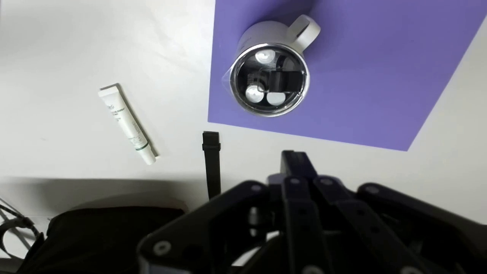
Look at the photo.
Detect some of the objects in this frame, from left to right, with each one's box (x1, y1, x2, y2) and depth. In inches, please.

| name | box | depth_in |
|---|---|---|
| black strap | [0, 217, 44, 268] | 24.5 |
| black bag | [17, 207, 184, 274] | 19.6 |
| white tube | [98, 84, 156, 165] | 16.6 |
| black strap | [202, 131, 221, 199] | 18.5 |
| purple paper sheet | [208, 0, 487, 151] | 15.0 |
| white mug | [229, 15, 321, 117] | 11.2 |

